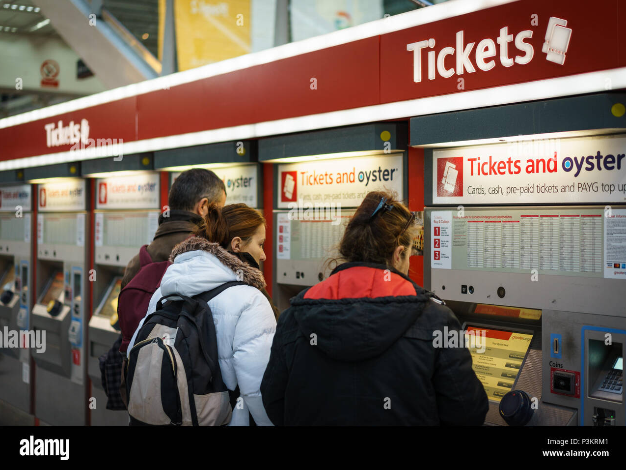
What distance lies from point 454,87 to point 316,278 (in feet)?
4.07

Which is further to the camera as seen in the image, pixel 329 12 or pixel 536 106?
pixel 329 12

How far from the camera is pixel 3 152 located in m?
5.60

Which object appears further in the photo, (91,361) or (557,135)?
(91,361)

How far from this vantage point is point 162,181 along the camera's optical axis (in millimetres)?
4080

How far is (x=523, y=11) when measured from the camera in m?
2.08

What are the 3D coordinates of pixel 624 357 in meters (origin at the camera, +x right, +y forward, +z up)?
(1.05, 2.00, -0.41)

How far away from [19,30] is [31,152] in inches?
68.5

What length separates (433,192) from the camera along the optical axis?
2558 millimetres

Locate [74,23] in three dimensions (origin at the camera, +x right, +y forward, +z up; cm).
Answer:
(-193, 480, 170)

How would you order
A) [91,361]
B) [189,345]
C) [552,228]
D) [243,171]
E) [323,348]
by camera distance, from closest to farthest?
1. [323,348]
2. [189,345]
3. [552,228]
4. [243,171]
5. [91,361]

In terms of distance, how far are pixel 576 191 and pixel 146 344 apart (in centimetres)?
157

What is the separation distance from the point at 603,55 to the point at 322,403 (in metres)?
1.40

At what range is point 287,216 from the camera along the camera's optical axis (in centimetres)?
324

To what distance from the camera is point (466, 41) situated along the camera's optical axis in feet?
7.35

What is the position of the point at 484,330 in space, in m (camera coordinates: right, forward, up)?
(0.72, 2.48, -0.40)

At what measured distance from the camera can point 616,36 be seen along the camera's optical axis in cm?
186

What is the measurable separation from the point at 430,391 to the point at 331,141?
159 cm

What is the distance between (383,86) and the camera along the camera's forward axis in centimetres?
255

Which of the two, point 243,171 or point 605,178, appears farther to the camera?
point 243,171

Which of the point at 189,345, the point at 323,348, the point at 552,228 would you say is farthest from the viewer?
the point at 552,228

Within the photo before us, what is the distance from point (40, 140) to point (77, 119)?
2.39ft

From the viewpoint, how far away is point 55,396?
16.8 ft
